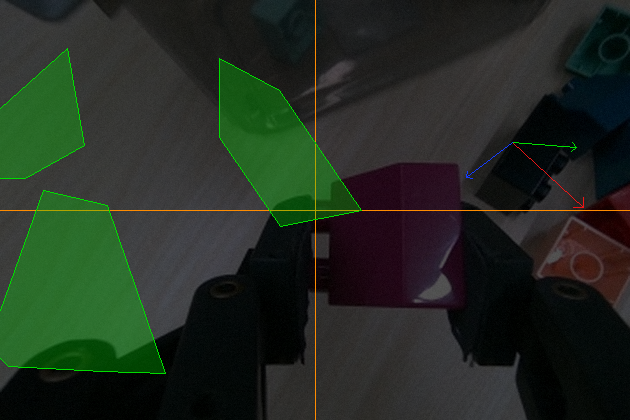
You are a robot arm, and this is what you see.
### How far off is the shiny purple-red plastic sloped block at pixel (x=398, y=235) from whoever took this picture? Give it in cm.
About 9.0 centimetres.

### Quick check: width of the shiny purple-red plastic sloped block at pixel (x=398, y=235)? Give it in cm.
About 3.5 centimetres.

